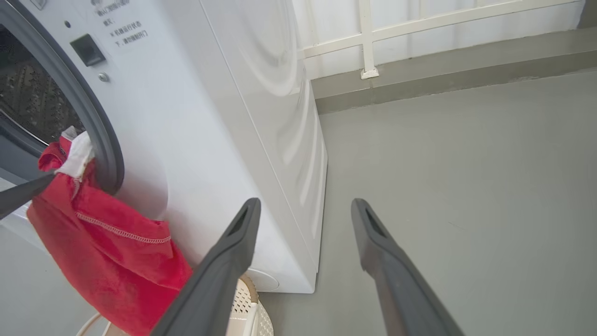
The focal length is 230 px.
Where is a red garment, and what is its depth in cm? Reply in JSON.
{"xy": [107, 261], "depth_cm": 24.8}
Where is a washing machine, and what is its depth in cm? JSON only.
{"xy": [210, 117], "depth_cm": 17.2}
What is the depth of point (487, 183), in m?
0.441
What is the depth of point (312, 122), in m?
0.491
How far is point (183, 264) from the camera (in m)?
0.306
